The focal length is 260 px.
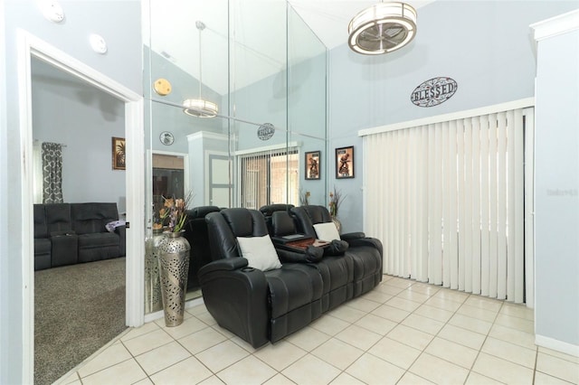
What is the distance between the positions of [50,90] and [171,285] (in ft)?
17.5

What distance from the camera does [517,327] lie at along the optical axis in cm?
257

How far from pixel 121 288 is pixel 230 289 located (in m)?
2.27

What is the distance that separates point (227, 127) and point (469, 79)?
335 centimetres

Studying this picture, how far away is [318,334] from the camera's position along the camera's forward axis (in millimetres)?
2457

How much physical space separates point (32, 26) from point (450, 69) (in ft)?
14.5

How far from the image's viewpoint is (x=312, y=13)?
4297mm

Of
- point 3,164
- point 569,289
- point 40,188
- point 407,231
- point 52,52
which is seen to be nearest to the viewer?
point 3,164

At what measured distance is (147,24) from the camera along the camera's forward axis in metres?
2.72

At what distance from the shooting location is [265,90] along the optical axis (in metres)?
4.39

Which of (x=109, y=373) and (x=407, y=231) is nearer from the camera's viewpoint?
(x=109, y=373)

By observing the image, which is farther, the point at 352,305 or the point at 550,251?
the point at 352,305

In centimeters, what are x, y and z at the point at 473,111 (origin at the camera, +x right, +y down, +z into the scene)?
(236, -104, 332)

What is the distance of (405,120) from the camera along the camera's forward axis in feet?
13.3

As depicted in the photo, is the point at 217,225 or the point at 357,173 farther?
the point at 357,173

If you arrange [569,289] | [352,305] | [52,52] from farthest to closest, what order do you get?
1. [352,305]
2. [569,289]
3. [52,52]

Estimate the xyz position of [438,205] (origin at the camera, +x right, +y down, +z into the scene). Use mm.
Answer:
(2119, 187, 3684)

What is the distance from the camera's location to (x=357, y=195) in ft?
15.3

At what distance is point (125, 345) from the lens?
7.44 feet

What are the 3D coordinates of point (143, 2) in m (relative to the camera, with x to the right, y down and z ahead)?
(-1.50, -1.96, 2.66)

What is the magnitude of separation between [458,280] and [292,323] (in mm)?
2576

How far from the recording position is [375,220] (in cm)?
436

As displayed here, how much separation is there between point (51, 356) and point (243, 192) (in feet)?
8.63
